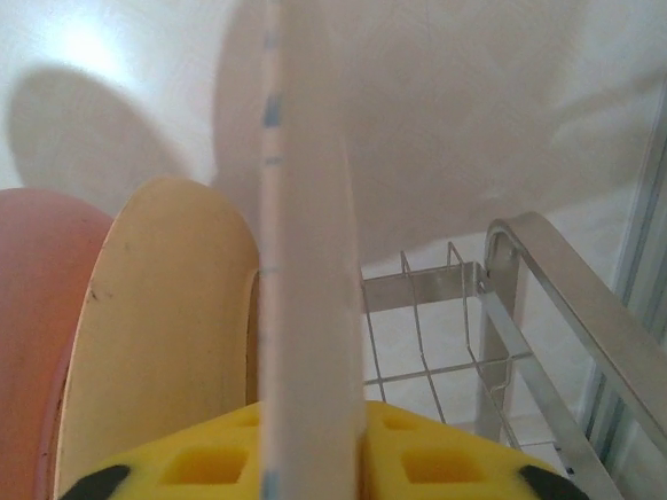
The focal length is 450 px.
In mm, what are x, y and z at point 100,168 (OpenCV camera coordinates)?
(-161, -57, 306)

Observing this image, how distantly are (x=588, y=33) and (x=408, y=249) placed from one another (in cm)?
18.7

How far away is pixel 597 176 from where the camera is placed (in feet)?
1.11

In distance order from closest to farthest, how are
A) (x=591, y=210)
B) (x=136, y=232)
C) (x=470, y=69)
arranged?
(x=136, y=232) → (x=470, y=69) → (x=591, y=210)

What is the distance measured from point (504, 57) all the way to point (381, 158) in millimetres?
100

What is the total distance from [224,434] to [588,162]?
0.34 m

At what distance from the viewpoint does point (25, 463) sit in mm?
112

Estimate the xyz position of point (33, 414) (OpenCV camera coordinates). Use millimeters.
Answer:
(-79, 43, 117)

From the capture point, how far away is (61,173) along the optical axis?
30.6cm

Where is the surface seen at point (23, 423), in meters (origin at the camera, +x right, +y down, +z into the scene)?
(-0.080, 0.045, 0.113)

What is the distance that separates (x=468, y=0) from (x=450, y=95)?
0.06 meters

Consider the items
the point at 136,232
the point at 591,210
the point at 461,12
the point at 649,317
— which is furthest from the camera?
the point at 649,317

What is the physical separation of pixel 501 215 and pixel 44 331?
0.32 m

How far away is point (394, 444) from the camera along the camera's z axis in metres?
0.07

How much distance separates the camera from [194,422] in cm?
10.2

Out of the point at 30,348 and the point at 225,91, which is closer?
the point at 30,348

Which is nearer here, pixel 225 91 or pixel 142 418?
pixel 142 418

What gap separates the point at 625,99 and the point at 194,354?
12.97 inches

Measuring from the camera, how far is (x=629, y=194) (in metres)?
0.35

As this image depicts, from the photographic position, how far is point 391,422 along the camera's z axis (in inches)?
3.14

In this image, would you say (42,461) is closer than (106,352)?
No

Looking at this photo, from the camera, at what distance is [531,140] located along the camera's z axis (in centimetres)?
31.9

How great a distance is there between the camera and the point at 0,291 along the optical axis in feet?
0.39
